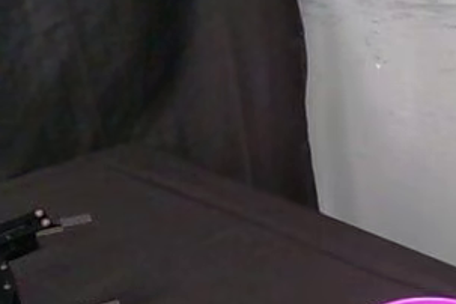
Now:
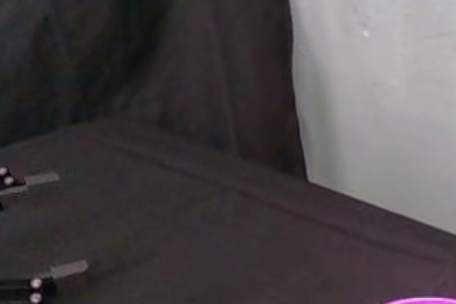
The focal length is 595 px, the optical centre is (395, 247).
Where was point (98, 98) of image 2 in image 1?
[119, 127]
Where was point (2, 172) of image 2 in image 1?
[39, 213]
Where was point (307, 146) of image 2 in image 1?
[319, 171]
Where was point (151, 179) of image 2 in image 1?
[170, 209]
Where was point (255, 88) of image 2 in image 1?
[269, 116]
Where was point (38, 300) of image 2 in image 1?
out of view
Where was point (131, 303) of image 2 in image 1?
out of view
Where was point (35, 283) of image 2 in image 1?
out of view
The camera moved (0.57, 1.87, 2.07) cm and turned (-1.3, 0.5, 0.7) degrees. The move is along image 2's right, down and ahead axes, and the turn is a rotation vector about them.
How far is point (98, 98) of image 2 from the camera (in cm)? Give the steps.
Match in image 1: (119, 127)
Lens distortion: small
Corrected for the turn = (119, 127) rotated by (1.3, -0.5, -0.7) degrees = (110, 116)
Disparity in y = 116 − 98 = 18 px
Pixels from centre = 116 − 247 = -131 px
Depth = (focal length × move down − pixels from centre × move ahead) / disparity = (595 × 1.87 − (-131) × 2.07) / 18 = (1112.65 − (-271.17)) / 18 = 1383.82 / 18 = 76.9 cm
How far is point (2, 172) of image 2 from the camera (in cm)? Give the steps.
Match in image 1: (39, 213)
Lens distortion: too large to triangulate
Depth ≈ 36.0 cm
